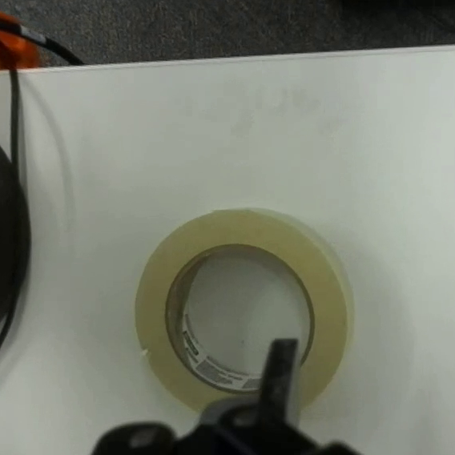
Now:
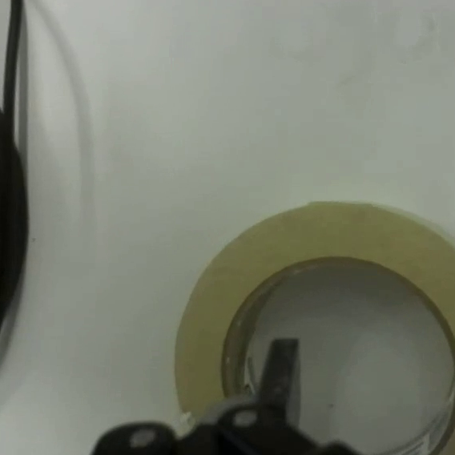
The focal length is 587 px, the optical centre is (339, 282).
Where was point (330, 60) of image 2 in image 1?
[223, 118]
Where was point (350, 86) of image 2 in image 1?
[237, 134]
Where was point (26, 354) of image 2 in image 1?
[35, 322]
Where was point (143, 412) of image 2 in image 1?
[119, 355]
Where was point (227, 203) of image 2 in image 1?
[165, 212]
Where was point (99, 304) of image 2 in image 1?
[84, 284]
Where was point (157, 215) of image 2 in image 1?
[119, 222]
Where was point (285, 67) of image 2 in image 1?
[195, 123]
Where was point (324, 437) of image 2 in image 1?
[240, 362]
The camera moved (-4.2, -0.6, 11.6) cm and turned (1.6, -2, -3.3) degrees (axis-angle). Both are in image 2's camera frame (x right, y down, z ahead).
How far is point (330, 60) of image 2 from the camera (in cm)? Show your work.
In image 1: (223, 118)
Lens distortion: small
With the camera's turn undone = (223, 118) rotated by (-1.6, 2, 3.3) degrees = (254, 131)
Parallax in x = 254 - 330 = -76 px
Pixels from centre = 254 - 339 = -85 px
Depth = (focal length · move right - pixels from centre · move ahead) / parallax = (587 · (-4.2) - (-85) · 11.6) / (-76) = (-2465.4 - (-986)) / (-76) = -1479.4 / (-76) = 19.5 cm
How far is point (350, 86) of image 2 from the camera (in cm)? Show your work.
In image 1: (237, 134)
Lens distortion: small
With the camera's turn undone = (237, 134) rotated by (-1.6, 2, 3.3) degrees = (267, 147)
Parallax in x = 267 - 350 = -83 px
Pixels from centre = 267 - 339 = -72 px
Depth = (focal length · move right - pixels from centre · move ahead) / parallax = (587 · (-4.2) - (-72) · 11.6) / (-83) = (-2465.4 - (-835.2)) / (-83) = -1630.2 / (-83) = 19.6 cm
